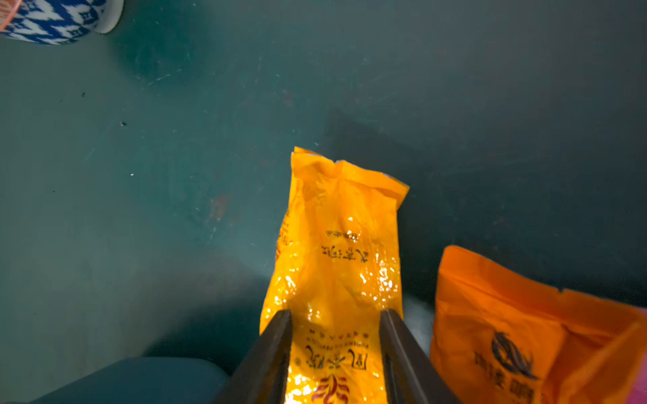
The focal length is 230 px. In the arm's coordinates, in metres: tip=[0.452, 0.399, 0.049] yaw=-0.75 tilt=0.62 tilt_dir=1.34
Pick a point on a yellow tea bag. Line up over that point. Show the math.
Yellow tea bag: at (343, 245)
Where the gripper would land: (325, 329)
Error right in the picture: about 0.009 m
Error up in the picture: about 0.034 m
Picture right, in the arm's axes = (cos(yaw), sin(yaw)) = (cos(-0.75), sin(-0.75)) = (0.732, -0.682)
Picture up, in the arm's axes = (-sin(yaw), cos(yaw)) = (0.682, 0.732)
Move = error right * picture right + error up * picture up = 0.009 * (0.732, -0.682) + 0.034 * (0.682, 0.732) = (0.030, 0.019) m
New position = tip + move = (0.452, 0.399) + (0.030, 0.019) = (0.482, 0.418) m
Length of the move = sqrt(0.030^2 + 0.019^2) = 0.036 m
Lined up before moving (within 0.02 m)? 0.036 >= 0.02, so no
